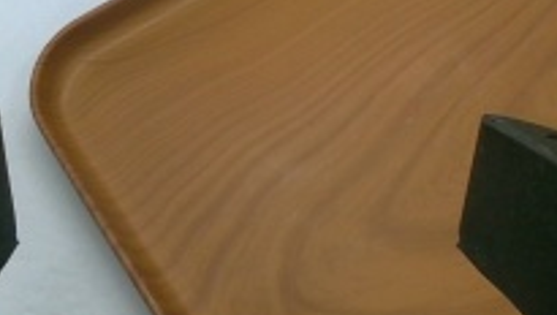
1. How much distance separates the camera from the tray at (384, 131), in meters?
The camera is 0.211 m from the tray at (384, 131).
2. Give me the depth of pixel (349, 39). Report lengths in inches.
Somewhere near 9.0 in.
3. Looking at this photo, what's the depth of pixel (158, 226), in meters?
About 0.191 m from the camera.
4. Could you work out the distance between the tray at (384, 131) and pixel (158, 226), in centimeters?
Roughly 8.4 cm.
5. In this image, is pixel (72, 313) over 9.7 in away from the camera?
No
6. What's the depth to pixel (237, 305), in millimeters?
182 mm or so.
